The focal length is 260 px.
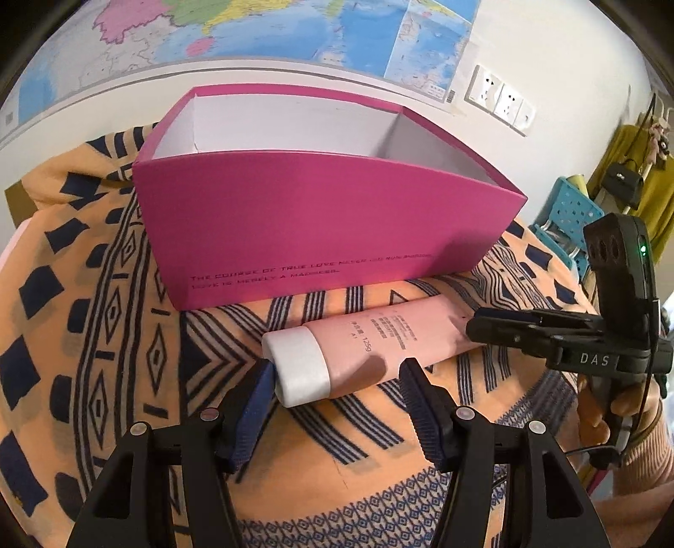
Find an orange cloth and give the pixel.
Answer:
[105,337]

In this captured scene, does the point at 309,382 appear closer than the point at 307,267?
Yes

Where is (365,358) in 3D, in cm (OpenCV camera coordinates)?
(1.3, 3.1, 12.7)

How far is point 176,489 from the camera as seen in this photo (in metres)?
0.08

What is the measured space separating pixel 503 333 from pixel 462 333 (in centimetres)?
3.0

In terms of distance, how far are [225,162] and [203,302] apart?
95 mm

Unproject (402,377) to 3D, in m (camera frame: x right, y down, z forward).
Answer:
(0.029, 0.036, 0.110)

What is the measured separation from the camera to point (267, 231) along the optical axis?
126mm

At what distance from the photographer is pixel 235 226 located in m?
0.12

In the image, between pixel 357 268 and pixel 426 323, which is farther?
pixel 357 268

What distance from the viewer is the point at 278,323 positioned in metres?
0.16

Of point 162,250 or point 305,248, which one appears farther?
point 305,248

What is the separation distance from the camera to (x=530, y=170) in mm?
519

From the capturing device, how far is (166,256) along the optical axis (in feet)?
0.37

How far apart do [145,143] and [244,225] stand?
2.75 inches

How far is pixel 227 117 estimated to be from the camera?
0.24 meters

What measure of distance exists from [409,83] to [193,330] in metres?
0.45

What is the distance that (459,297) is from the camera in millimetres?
221
